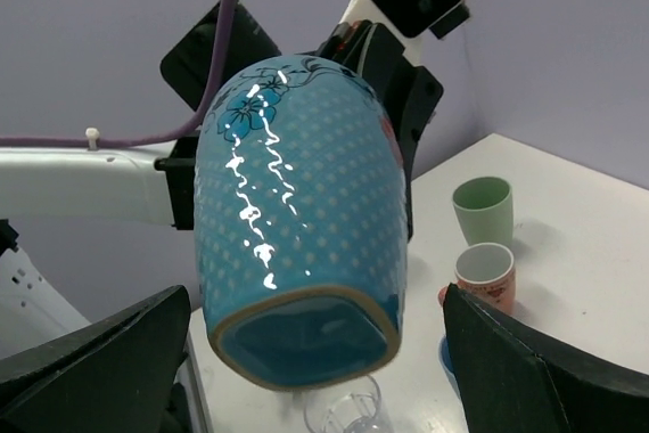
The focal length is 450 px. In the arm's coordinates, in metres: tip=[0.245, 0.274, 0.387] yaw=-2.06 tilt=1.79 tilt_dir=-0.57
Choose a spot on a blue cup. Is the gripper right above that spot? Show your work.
Blue cup: at (302, 220)
Where the gripper would land: (314, 296)
Offset right in the image ≈ 0.011 m (measured in the arm's xy plane; from this camera angle, the point appears left of the landing spot)
Offset up in the image ≈ -0.008 m (measured in the arm's xy plane; from this camera angle, the point appears above the landing spot)
Image right, in the arm's axes = (cos(yaw), sin(yaw)) = (cos(-2.06), sin(-2.06)) = (-0.470, -0.883)
Image up, in the arm's axes = (-sin(yaw), cos(yaw)) = (0.883, -0.470)
Move = offset right × image right + offset up × image up = 0.011 × (-0.470, -0.883) + (-0.008) × (0.883, -0.470) = (-0.012, -0.006) m
Goal = tip + move = (0.245, 0.274) + (-0.012, -0.006) = (0.233, 0.268) m
Length of the move = √((-0.012)² + (-0.006)²) = 0.013 m
Lined up (within 0.02 m)? 0.013 < 0.02, so yes
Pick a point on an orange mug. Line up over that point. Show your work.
Orange mug: at (486, 266)
Where the gripper would land: (314, 296)
Offset right in the image ≈ 0.093 m
Offset up in the image ≈ 0.318 m
Image right, in the arm's axes = (cos(yaw), sin(yaw)) = (cos(-2.06), sin(-2.06)) = (-0.470, -0.883)
Image up, in the arm's axes = (-sin(yaw), cos(yaw)) = (0.883, -0.470)
Move = offset right × image right + offset up × image up = 0.093 × (-0.470, -0.883) + 0.318 × (0.883, -0.470) = (0.237, -0.232) m
Goal = tip + move = (0.245, 0.274) + (0.237, -0.232) = (0.482, 0.042) m
Length of the move = √(0.237² + (-0.232)²) = 0.332 m
Lined up already (within 0.02 m)? 0.332 ≥ 0.02, so no
